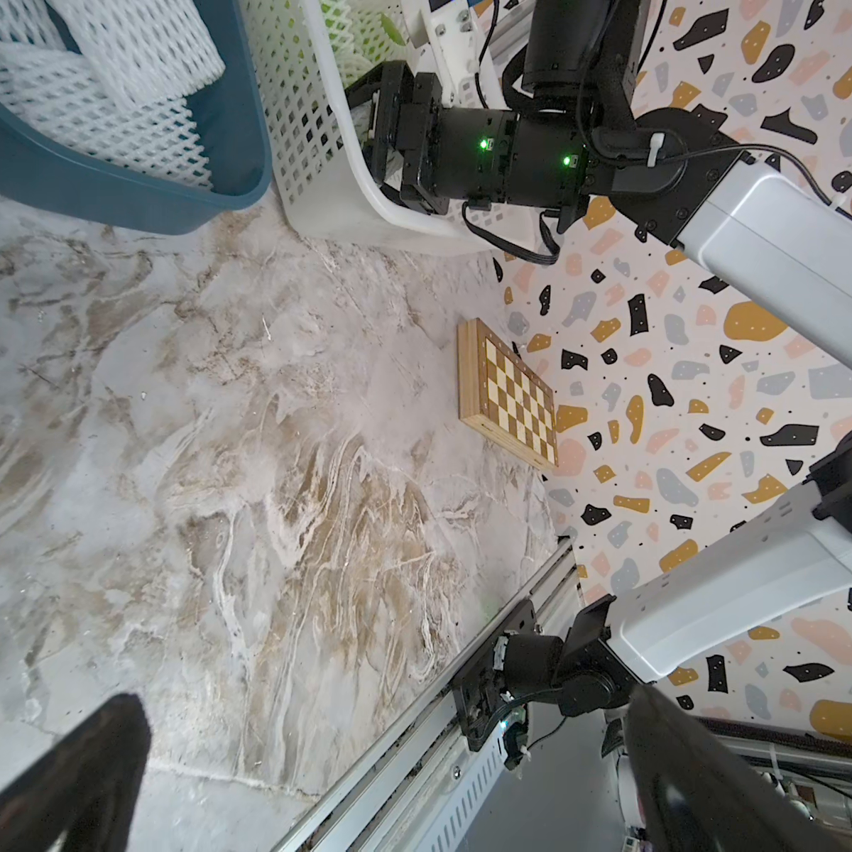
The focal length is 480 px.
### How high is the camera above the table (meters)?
0.269 m

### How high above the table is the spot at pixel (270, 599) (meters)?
0.000 m

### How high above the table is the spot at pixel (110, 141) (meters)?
0.028 m

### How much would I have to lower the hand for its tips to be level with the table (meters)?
0.203 m

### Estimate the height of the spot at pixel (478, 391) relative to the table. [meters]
0.027 m

